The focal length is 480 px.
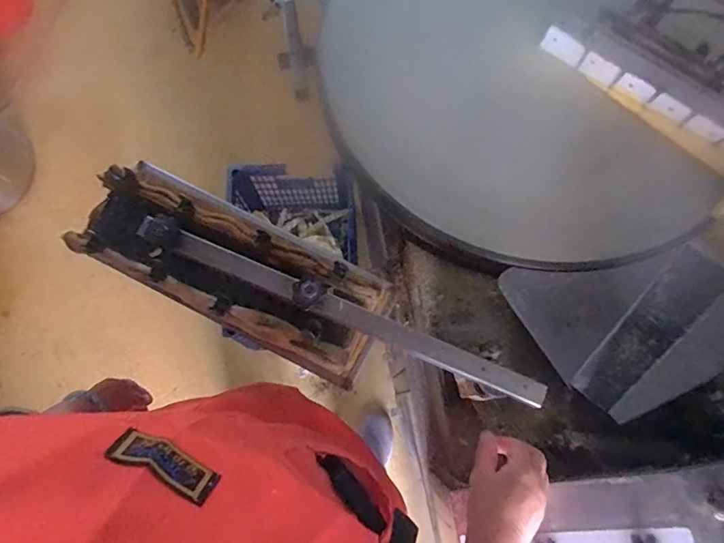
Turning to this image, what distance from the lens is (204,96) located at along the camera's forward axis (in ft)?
5.044

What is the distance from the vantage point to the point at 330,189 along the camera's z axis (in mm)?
1291

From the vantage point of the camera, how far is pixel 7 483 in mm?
220

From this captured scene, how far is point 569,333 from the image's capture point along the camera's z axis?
25.17 inches

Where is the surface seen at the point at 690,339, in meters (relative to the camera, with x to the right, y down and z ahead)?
(0.410, 0.085, 0.603)

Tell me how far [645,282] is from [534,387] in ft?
0.909

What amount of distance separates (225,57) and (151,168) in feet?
3.242

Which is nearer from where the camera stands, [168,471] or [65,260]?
[168,471]

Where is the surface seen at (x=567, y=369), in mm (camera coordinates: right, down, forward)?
(268, 128, 632)

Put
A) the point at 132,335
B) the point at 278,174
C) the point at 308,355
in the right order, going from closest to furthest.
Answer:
the point at 308,355 < the point at 278,174 < the point at 132,335

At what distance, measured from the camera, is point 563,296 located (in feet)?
2.113

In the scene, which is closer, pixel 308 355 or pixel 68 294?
pixel 308 355

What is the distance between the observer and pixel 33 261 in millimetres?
1377

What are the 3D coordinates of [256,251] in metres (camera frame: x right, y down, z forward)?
(-0.130, -0.025, 0.597)

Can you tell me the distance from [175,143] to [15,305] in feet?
2.136

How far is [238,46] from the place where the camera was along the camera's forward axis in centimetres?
148.9

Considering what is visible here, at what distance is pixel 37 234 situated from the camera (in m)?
1.402

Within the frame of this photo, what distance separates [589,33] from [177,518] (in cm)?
76.5

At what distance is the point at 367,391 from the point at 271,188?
58.5 cm

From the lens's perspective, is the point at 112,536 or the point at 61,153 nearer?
the point at 112,536

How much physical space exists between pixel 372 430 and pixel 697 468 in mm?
825

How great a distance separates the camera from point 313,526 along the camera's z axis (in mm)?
276

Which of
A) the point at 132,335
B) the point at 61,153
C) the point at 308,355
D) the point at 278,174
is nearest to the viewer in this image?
the point at 308,355
